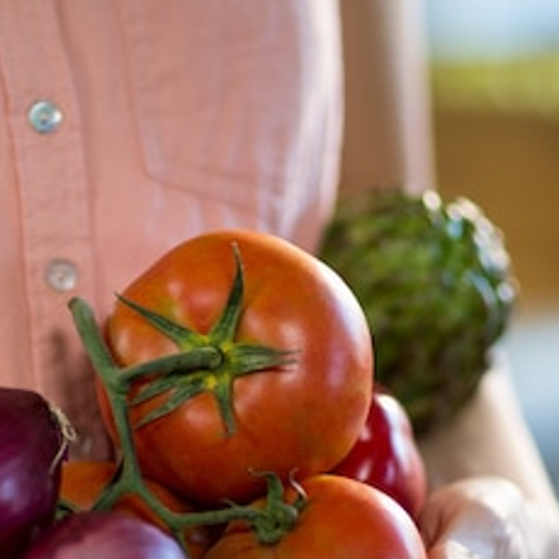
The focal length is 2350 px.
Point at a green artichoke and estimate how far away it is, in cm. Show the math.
Location: (424, 292)
Edges: (392, 190), (458, 409)
Size in pixels = √((458 − 392)² + (409 − 190)²) = 229 px
Actual size ≈ 7.9 cm
Depth = focal length × actual size ÷ size in pixels = 2350 × 7.9 ÷ 229 = 81.1 cm
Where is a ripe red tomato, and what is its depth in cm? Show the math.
Location: (263, 399)
Edges: (241, 232), (256, 497)
Size in pixels = √((256 − 241)² + (497 − 232)²) = 265 px
Actual size ≈ 7.6 cm
Depth = focal length × actual size ÷ size in pixels = 2350 × 7.6 ÷ 265 = 67.4 cm
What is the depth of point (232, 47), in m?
0.77
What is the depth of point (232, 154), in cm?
76.8
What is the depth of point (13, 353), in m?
0.74
